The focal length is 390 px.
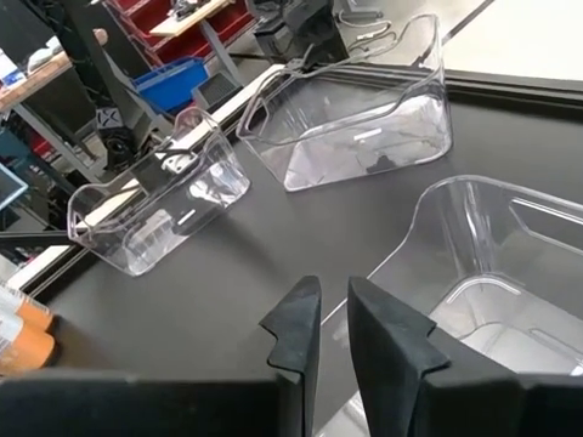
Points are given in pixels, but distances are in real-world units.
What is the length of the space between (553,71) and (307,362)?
89.98 inches

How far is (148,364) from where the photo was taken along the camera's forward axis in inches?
17.73

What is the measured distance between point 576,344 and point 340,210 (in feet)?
0.878

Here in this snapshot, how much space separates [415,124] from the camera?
1.465 feet

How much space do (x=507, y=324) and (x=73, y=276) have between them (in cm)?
65.9

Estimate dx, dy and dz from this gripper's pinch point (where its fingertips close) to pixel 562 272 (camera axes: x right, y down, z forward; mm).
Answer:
(170, 17, 150)

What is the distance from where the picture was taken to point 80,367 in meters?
0.504

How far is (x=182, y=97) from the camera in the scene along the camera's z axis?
277.2 centimetres

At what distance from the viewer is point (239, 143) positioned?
0.724 metres

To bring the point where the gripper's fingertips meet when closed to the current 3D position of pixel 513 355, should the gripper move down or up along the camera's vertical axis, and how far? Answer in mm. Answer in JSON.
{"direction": "down", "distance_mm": 80}

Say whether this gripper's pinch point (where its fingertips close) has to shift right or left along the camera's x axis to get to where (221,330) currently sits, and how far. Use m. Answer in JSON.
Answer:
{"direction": "left", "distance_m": 0.089}

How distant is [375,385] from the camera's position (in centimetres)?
8.0

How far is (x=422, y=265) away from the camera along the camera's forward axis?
0.319 meters

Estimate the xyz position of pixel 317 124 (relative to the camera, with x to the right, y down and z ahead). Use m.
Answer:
(0.042, -0.151, 0.635)

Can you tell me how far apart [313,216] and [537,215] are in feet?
0.911

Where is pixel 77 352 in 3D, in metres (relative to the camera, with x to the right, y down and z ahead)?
(-0.288, 0.180, 0.528)

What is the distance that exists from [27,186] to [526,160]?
278.2 centimetres

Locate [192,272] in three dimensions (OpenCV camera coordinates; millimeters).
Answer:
(-133, 73, 530)

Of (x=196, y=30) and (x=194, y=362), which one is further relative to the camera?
(x=196, y=30)

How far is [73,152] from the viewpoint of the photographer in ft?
8.923

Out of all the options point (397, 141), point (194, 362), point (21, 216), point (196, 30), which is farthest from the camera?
point (196, 30)

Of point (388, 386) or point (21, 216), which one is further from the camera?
point (21, 216)

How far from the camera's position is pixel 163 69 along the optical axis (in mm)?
2856

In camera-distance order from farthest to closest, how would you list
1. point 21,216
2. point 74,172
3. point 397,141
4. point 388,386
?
point 74,172 > point 21,216 > point 397,141 > point 388,386

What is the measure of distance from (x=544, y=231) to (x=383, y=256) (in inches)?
6.59

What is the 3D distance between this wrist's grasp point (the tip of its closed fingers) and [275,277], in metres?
0.346

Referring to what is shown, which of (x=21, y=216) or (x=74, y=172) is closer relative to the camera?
(x=21, y=216)
